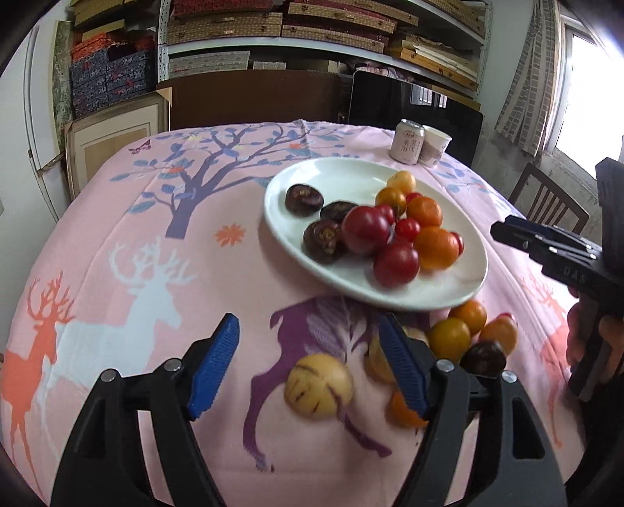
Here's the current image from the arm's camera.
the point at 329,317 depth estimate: 7.2 inches
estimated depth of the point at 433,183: 15.9 inches
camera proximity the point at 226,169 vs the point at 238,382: The point at 238,382
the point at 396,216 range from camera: 10.1 inches
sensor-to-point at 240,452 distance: 4.1 inches
